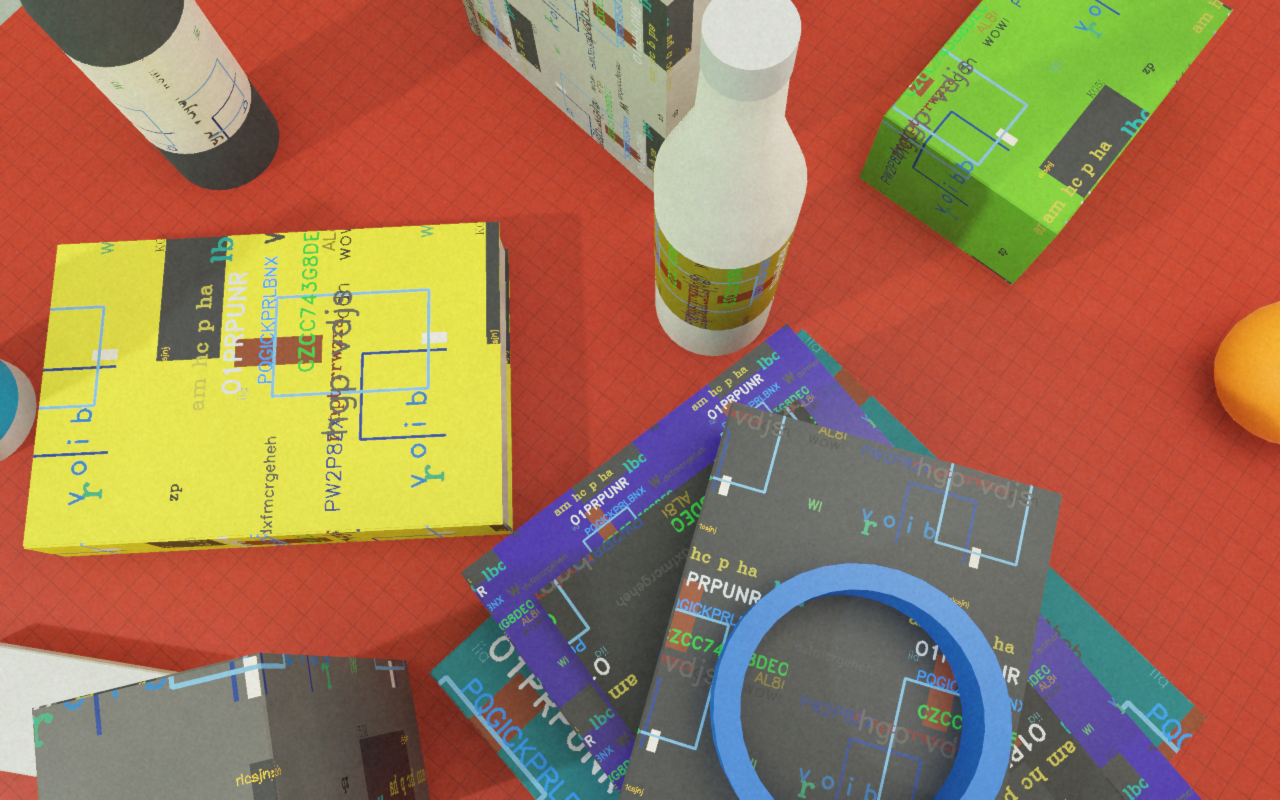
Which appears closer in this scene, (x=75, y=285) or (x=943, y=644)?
(x=943, y=644)

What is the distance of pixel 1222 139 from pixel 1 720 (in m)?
0.678

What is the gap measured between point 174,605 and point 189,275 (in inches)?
6.40

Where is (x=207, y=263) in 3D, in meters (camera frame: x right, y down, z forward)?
(-0.216, -0.068, 0.498)

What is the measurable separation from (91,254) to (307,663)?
27.9cm

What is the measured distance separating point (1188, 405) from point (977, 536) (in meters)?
0.227

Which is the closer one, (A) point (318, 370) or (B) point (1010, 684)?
(B) point (1010, 684)

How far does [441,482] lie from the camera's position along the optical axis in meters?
0.466

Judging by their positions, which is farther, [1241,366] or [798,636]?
[1241,366]

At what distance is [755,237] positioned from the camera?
0.381 meters

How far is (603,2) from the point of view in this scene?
0.418 metres

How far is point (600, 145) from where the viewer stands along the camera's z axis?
21.61 inches

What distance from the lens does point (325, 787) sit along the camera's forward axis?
331 mm

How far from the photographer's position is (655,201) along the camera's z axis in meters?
0.401

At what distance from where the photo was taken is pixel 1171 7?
49.2cm

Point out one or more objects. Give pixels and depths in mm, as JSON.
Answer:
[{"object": "book", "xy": [275, 391], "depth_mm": 480}]

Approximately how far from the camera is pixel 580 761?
1.306 feet

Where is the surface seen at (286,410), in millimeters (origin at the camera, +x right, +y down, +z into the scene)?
(-169, 5, 477)
